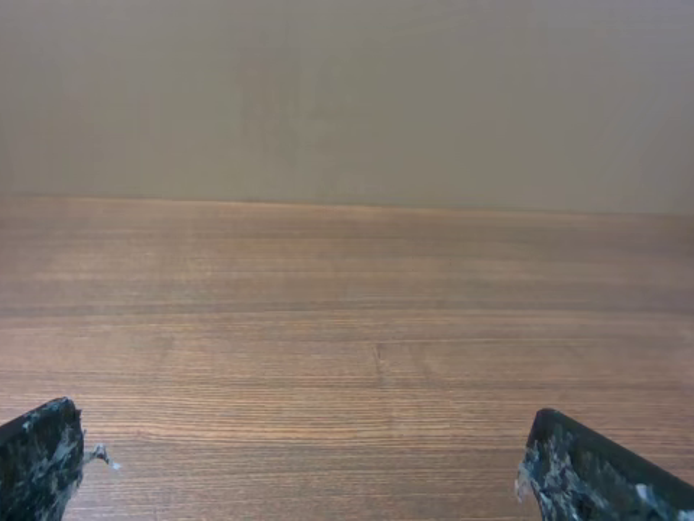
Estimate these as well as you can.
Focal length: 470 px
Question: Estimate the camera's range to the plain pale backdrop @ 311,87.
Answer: 557 mm

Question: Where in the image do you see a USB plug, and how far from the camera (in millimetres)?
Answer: This image doesn't seem to have a USB plug in it.

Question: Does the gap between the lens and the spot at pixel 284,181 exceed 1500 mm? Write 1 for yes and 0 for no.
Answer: 0

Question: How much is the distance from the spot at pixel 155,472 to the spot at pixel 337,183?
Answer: 435 mm

